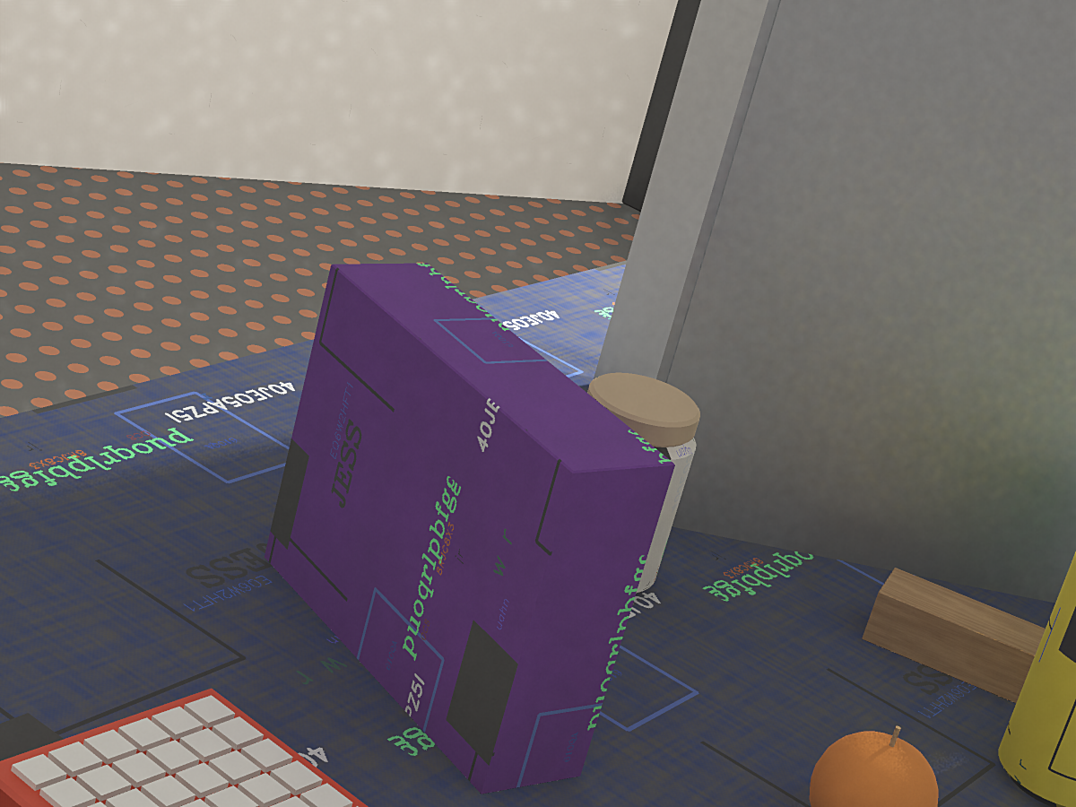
Input: The surface at <446, 21> is further than the surface at <818, 536> by how much? Round it. Answer in a sentence.
Output: Depth difference is 8 ft.
Input: How far does the camera sit from the block located at <953, 634>? Round it. Tell me briefly.
Output: Looks like 4 ft.
Input: How far from the box located at <464, 521> is the block located at <953, 634>? Round it. Answer in a sentence.
Output: It comes to 1 ft.
Input: How far do you reckon the surface at <785, 80> is from the surface at <636, 615>? Round it. Tell me briefly.
Output: 1 ft
Input: What's the camera depth reading for the box located at <464, 521>? Round it. Answer in a sentence.
Output: It's roughly 3 ft from the lens.
